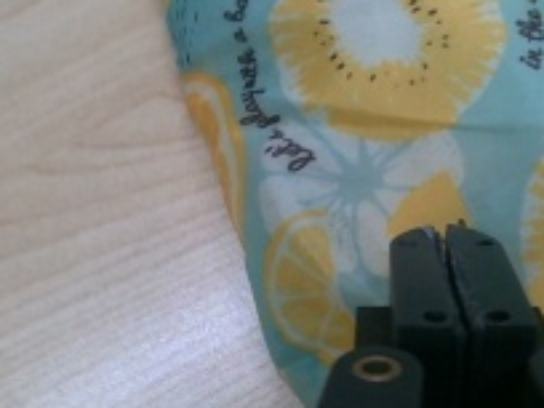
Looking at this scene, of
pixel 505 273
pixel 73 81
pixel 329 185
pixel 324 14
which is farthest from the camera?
pixel 73 81

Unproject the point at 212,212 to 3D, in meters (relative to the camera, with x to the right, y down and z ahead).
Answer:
(-0.014, 0.002, 0.145)

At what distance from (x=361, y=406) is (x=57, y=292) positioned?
0.101 m

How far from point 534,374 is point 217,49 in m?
0.107

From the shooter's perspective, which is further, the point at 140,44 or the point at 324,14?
the point at 140,44

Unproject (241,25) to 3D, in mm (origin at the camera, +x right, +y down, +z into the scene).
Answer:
(-6, -41, 141)

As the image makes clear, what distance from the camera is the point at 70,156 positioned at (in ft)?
0.499

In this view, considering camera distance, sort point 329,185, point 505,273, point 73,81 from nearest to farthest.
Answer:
1. point 505,273
2. point 329,185
3. point 73,81

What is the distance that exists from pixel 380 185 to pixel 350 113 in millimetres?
15

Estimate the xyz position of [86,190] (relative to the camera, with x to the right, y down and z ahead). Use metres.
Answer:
(-0.043, -0.003, 0.150)

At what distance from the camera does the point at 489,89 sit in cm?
12.6

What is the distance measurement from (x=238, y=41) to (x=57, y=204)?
2.28 inches

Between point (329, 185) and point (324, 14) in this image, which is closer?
point (329, 185)

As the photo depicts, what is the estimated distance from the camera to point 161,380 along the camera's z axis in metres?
0.137

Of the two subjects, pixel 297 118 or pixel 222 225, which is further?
pixel 222 225

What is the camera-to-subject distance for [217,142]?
0.143 meters

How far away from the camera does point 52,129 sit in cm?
15.4

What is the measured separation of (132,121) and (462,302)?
100 mm

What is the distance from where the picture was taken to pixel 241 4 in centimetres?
14.1

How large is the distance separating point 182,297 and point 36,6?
0.275ft

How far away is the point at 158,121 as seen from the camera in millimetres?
152

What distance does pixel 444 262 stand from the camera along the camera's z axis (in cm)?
9.1

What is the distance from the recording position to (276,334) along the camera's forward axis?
0.130 m
